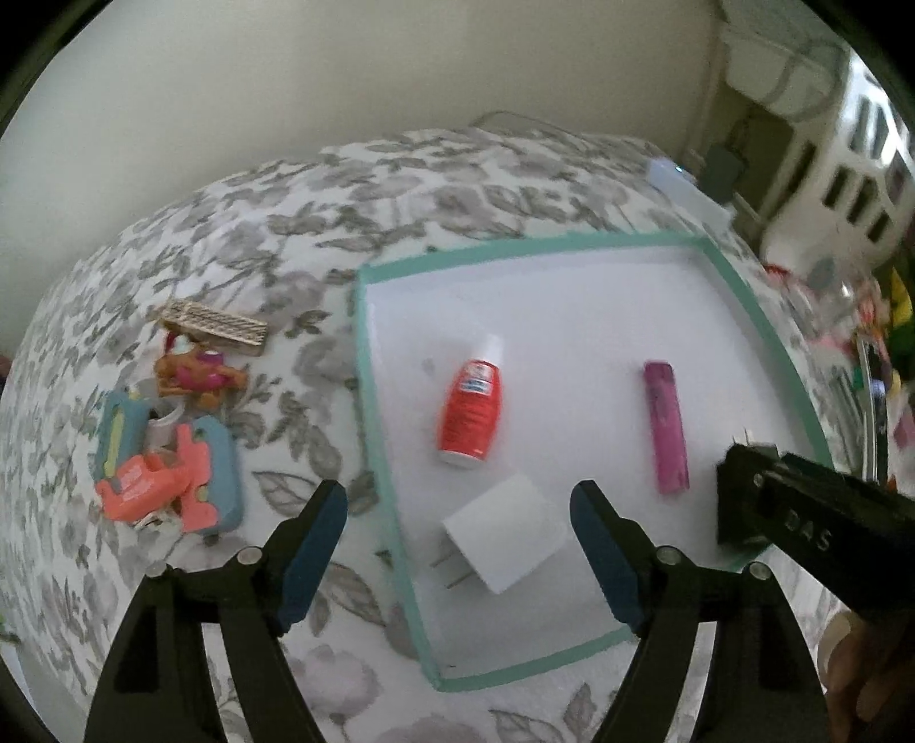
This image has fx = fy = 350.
Which side of the pink lighter at pixel 665,426, left or right from the camera's view, can a gripper come in from sideways with no risk of bumping the orange-red glue bottle at pixel 469,412?
right
If a robot misplaced the orange-red glue bottle at pixel 469,412 onto the pink lighter at pixel 665,426's location, which direction in the image fixes it, right or left?
left
